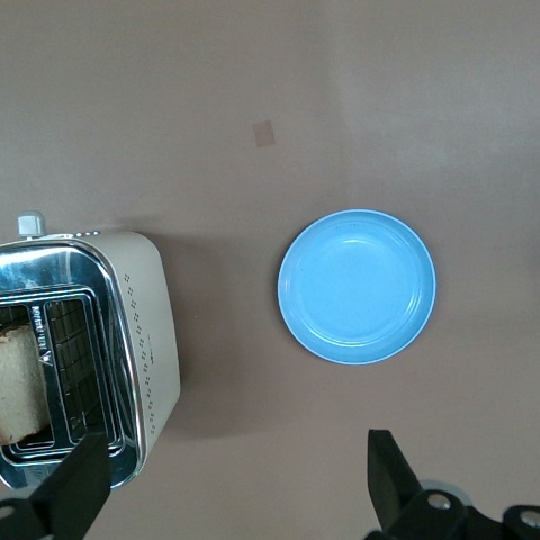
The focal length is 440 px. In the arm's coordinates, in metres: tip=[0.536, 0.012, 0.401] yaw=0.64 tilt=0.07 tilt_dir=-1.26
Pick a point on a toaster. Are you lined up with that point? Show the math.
Toaster: at (89, 291)
Going straight down, the gripper lands at: (268, 273)
Gap right in the picture ~ -0.155 m
Gap up in the picture ~ 0.014 m (measured in the arm's xy plane; from this camera angle, the point appears below the landing spot)
Picture right, in the arm's axes = (cos(yaw), sin(yaw)) = (cos(0.64), sin(0.64)) = (0.802, 0.597)
Picture up, in the arm's axes = (-sin(yaw), cos(yaw)) = (-0.597, 0.802)
Move = gap right * picture right + gap up * picture up = -0.155 * (0.802, 0.597) + 0.014 * (-0.597, 0.802) = (-0.133, -0.081) m
Goal = tip + move = (0.536, 0.012) + (-0.133, -0.081) = (0.403, -0.069) m
Length of the move = sqrt((-0.133)**2 + (-0.081)**2) = 0.156 m
Lined up (within 0.02 m)? 0.156 >= 0.02, so no
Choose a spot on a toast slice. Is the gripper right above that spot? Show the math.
Toast slice: at (1, 371)
Going straight down, the gripper lands at: (268, 273)
Gap right in the picture ~ -0.228 m
Gap up in the picture ~ -0.051 m
Picture right, in the arm's axes = (cos(yaw), sin(yaw)) = (cos(0.64), sin(0.64)) = (0.802, 0.597)
Picture up, in the arm's axes = (-sin(yaw), cos(yaw)) = (-0.597, 0.802)
Move = gap right * picture right + gap up * picture up = -0.228 * (0.802, 0.597) + (-0.051) * (-0.597, 0.802) = (-0.152, -0.177) m
Goal = tip + move = (0.536, 0.012) + (-0.152, -0.177) = (0.384, -0.165) m
Length of the move = sqrt((-0.152)**2 + (-0.177)**2) = 0.233 m
Lined up (within 0.02 m)? 0.233 >= 0.02, so no
